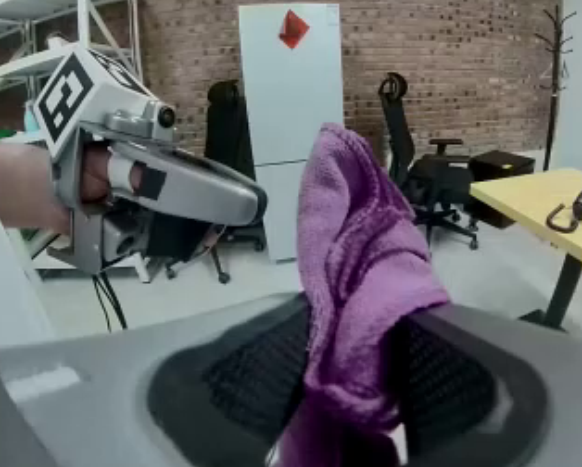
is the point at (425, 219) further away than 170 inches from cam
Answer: No
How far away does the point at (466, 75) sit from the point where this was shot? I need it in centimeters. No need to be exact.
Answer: 179 centimeters
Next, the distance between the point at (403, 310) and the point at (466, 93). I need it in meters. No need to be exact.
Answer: 2.57 meters
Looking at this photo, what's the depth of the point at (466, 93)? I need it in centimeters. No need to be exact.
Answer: 187 centimeters
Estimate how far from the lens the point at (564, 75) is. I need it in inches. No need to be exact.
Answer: 67 inches
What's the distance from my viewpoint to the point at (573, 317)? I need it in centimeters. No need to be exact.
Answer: 102 centimeters
